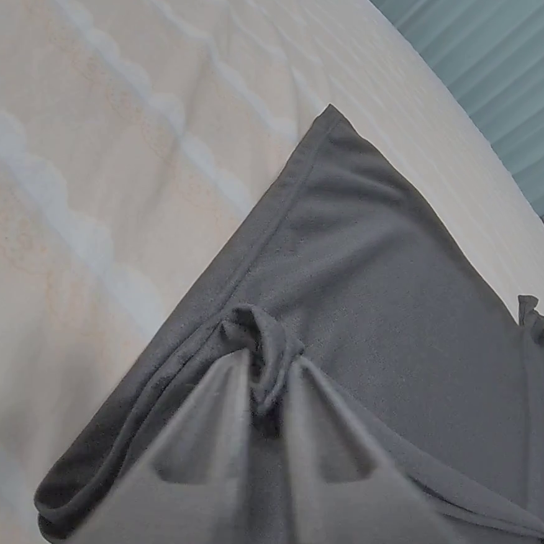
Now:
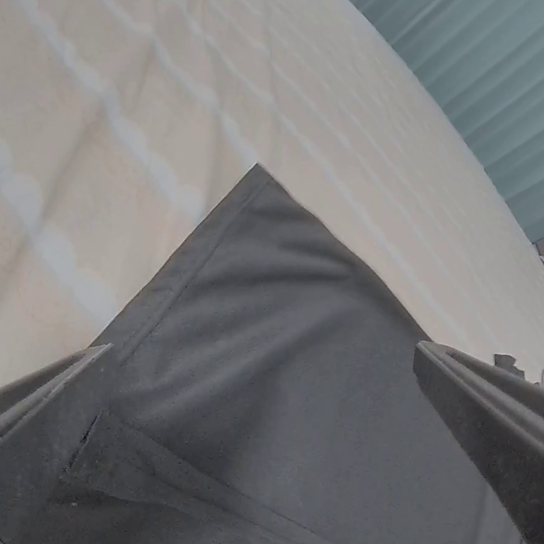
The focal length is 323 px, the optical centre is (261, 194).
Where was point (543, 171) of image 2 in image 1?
out of view
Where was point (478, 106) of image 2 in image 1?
[481, 86]
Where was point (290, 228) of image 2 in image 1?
[360, 158]
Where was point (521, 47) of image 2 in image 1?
[521, 28]
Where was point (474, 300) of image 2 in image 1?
[496, 248]
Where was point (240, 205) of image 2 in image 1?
[323, 134]
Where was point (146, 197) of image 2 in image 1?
[254, 122]
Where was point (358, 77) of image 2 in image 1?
[377, 53]
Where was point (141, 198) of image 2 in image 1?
[251, 122]
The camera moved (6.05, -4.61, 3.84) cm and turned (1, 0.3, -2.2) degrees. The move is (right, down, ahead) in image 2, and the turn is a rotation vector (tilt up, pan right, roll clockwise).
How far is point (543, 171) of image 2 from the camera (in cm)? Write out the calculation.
Same point in image 1: out of view, so can't triangulate
Estimated depth ≈ 123.4 cm
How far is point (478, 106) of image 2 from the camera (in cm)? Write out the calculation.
Same point in image 1: (481, 86)
Lens distortion: too large to triangulate
Estimated depth ≈ 127.5 cm
